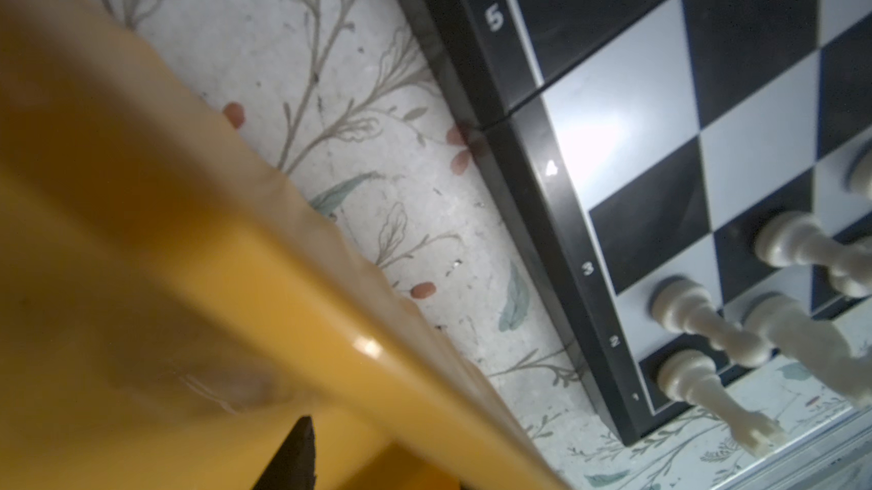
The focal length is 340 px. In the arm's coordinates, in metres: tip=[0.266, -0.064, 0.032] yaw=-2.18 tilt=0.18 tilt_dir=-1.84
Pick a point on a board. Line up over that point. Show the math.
Board: pixel (658, 85)
Where the gripper would land: (371, 378)
Error right in the image ≈ 0.065 m
Error up in the image ≈ 0.083 m
Image right, in the arm's axes = (cos(yaw), sin(yaw)) = (cos(-2.18), sin(-2.18)) = (-0.572, -0.820)
Image up, in the arm's axes = (-sin(yaw), cos(yaw)) = (0.820, -0.572)
Move = error right * image right + error up * image up = 0.065 * (-0.572, -0.820) + 0.083 * (0.820, -0.572) = (0.031, -0.101) m
Target = tip + move = (0.266, -0.064) + (0.031, -0.101) = (0.297, -0.165) m
Distance to move = sqrt(0.031^2 + (-0.101)^2) = 0.106 m
Lined up to begin with (within 0.02 m)? 0.106 >= 0.02, so no
